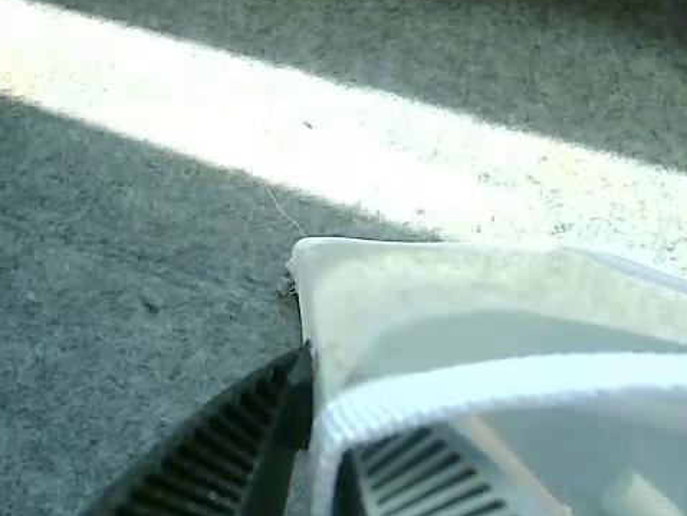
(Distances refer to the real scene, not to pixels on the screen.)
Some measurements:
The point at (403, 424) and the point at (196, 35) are 11.6 in apart.
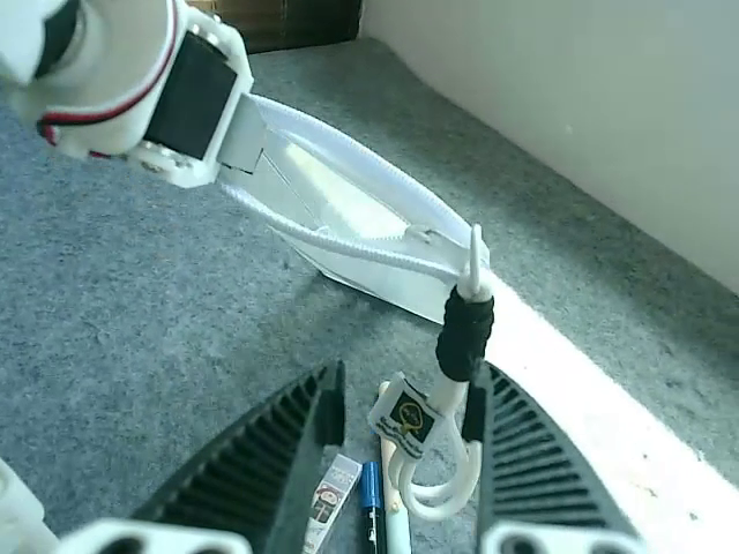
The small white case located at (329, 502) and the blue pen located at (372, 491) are 1.0 in apart.
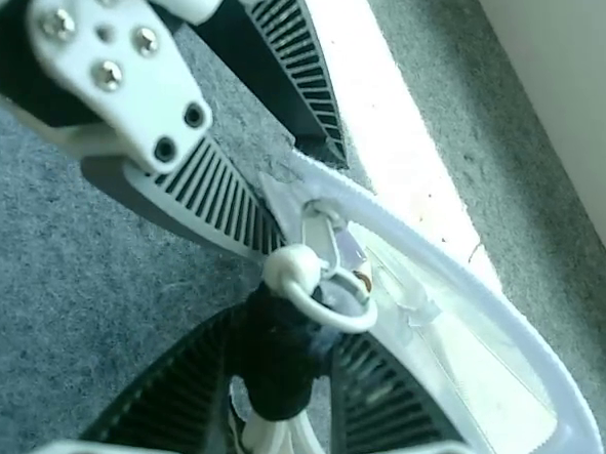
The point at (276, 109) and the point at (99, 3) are 2.8 in apart.
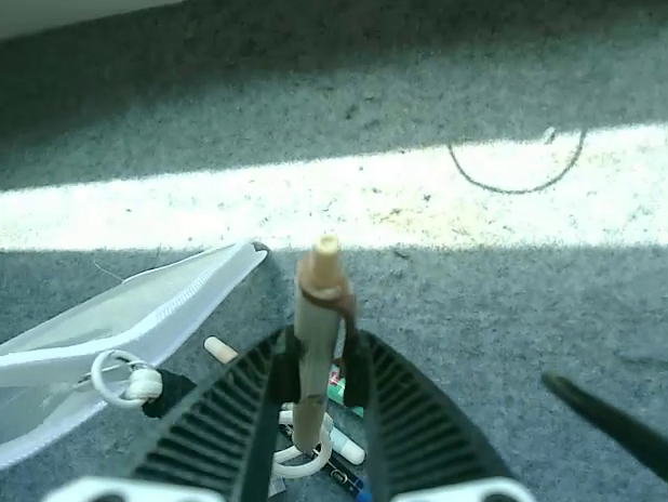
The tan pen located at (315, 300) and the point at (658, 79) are 13.2 in apart.
